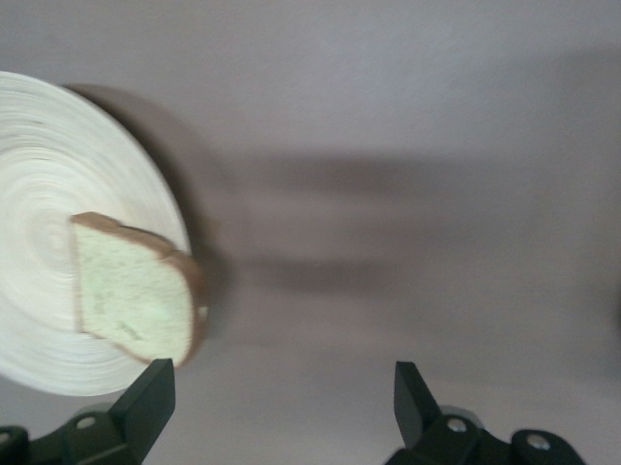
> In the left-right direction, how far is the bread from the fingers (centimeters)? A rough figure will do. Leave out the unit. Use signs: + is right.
-13
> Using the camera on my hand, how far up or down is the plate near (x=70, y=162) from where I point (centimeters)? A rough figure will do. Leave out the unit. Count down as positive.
-10
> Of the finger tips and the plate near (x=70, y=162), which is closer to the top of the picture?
the plate near (x=70, y=162)
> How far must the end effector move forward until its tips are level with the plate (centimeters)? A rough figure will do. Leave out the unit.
17
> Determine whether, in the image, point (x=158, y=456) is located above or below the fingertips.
below
